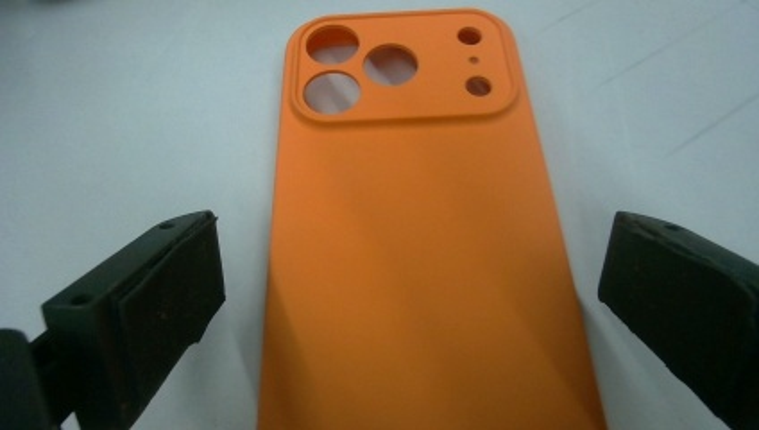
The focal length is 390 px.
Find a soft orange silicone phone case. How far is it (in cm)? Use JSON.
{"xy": [425, 334], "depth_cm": 8.2}
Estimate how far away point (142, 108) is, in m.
0.133
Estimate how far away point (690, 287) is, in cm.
6.5
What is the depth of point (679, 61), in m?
0.134
